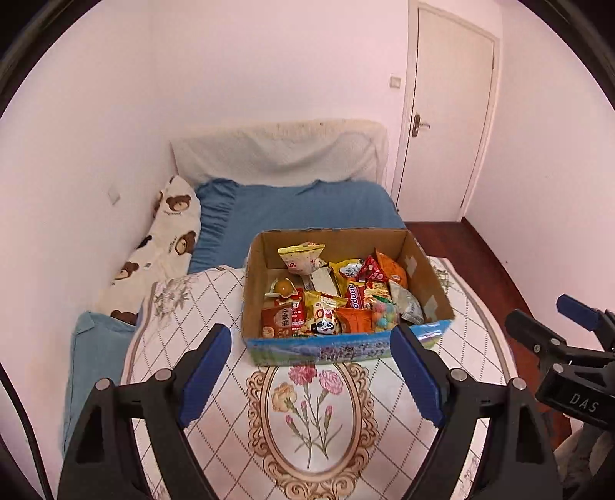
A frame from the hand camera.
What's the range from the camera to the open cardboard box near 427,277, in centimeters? 42.2 cm
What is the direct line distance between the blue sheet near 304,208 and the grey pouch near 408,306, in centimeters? 110.8 cm
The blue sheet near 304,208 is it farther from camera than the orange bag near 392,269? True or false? True
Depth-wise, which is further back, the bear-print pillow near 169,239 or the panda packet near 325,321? The bear-print pillow
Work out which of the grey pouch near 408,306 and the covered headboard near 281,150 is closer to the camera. The grey pouch
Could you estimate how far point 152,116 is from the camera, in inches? 41.8 in
